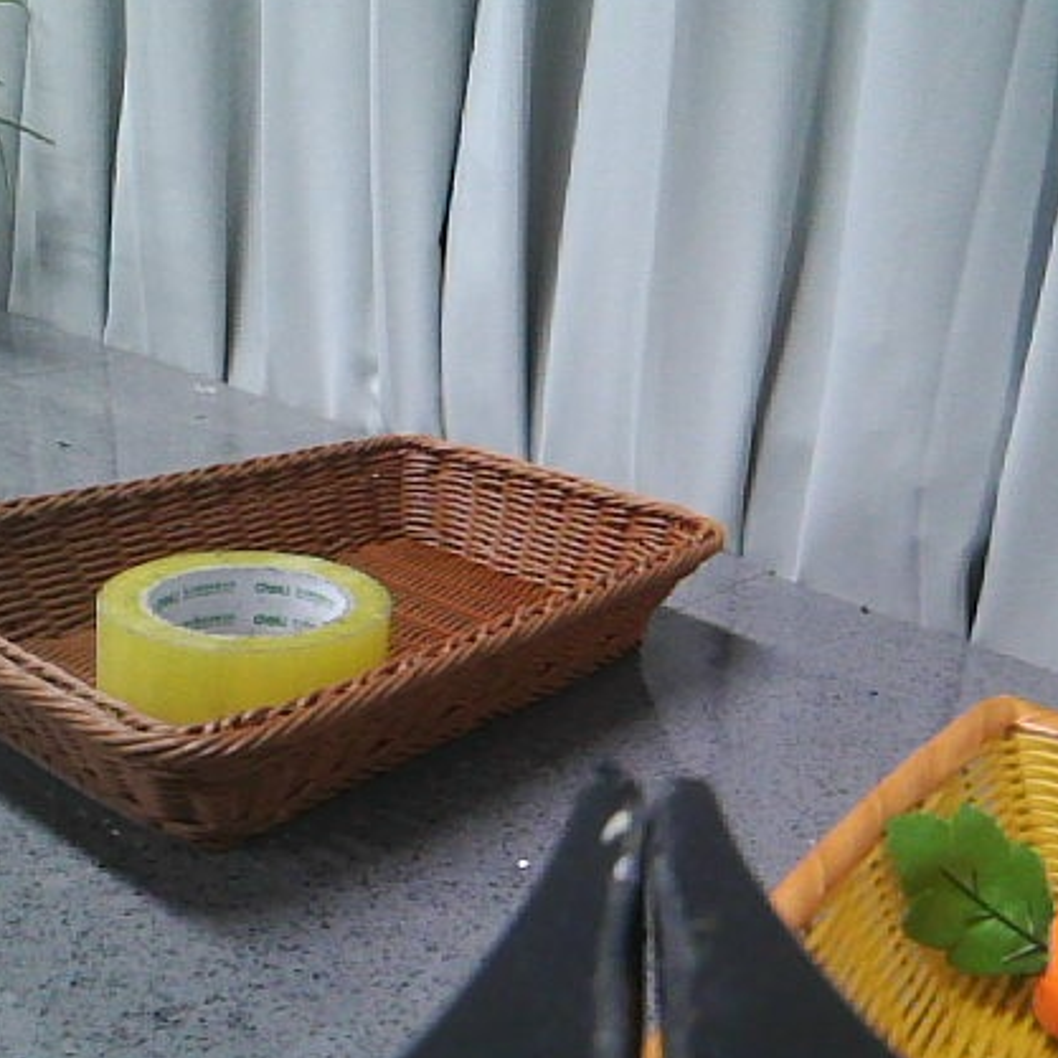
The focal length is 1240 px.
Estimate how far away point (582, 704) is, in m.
0.575
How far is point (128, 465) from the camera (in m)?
0.838
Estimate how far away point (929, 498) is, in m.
0.689
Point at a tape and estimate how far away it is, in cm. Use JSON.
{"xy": [191, 655], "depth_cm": 44.1}
